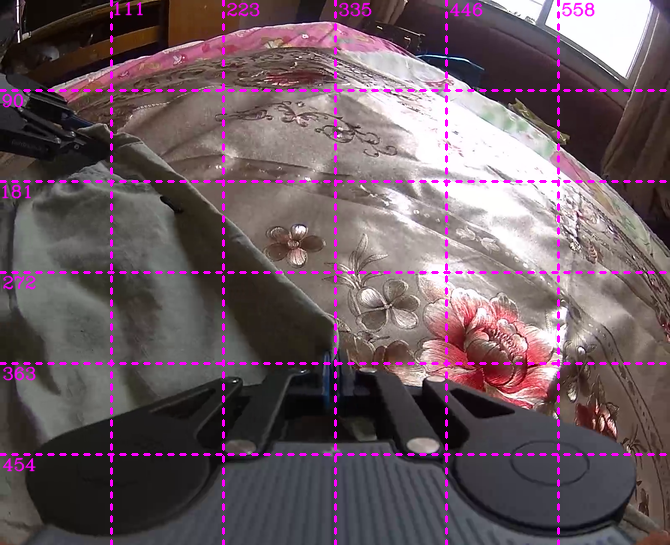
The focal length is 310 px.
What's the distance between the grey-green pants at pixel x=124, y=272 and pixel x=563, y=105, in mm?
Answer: 1872mm.
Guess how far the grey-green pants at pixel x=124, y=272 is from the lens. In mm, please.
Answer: 147mm.
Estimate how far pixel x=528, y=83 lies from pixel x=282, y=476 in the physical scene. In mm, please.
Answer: 1866mm.
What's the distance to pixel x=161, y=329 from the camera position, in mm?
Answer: 140mm.
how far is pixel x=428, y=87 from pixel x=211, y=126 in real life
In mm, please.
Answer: 498mm.
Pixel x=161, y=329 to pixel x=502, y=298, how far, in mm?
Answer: 234mm.
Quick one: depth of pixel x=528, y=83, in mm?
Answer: 1147mm.
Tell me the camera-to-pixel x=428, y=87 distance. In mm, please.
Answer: 551mm.
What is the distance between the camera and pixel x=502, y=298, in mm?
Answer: 218mm.
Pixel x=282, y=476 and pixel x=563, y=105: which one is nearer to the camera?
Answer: Pixel x=282, y=476.
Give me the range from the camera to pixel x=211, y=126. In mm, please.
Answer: 282mm.
